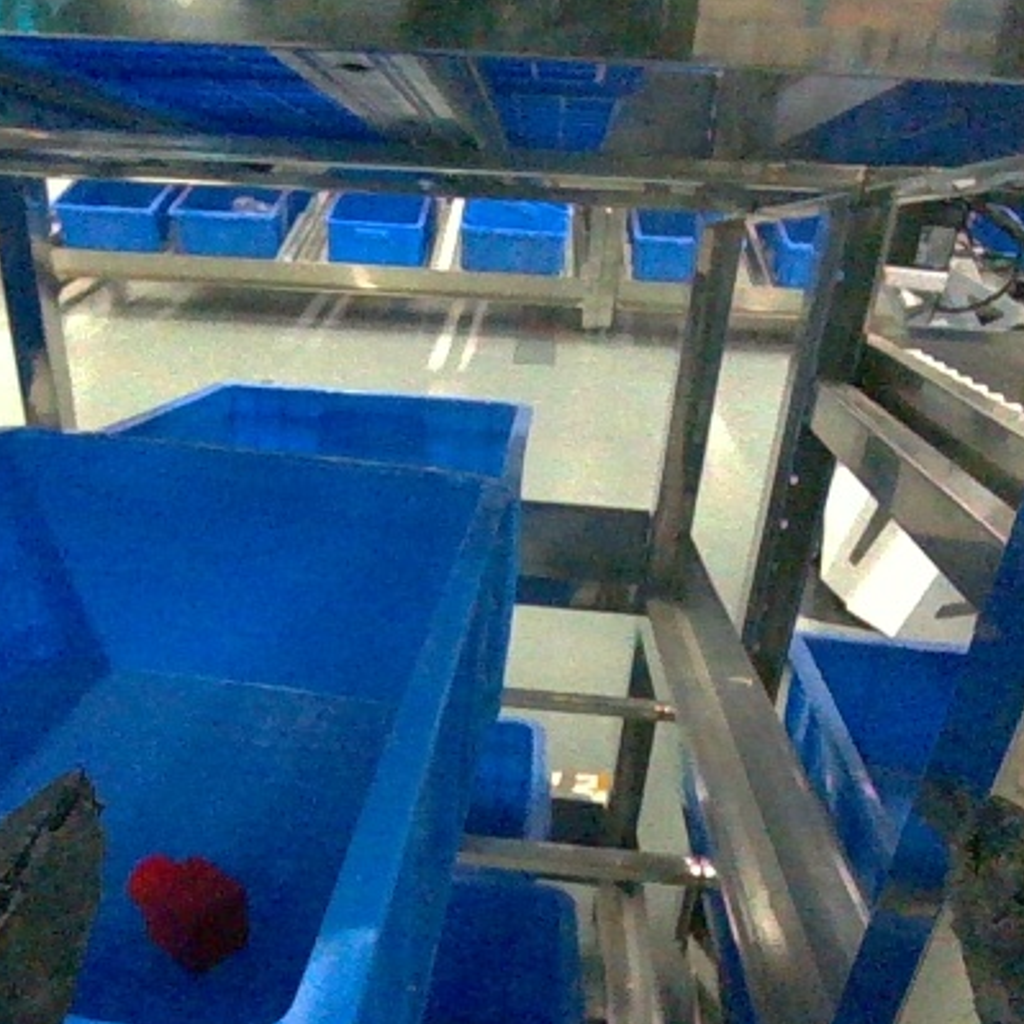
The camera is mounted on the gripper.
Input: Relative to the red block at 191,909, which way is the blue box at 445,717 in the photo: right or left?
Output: right
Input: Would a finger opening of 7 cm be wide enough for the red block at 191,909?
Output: yes
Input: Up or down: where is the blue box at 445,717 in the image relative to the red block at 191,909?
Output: up
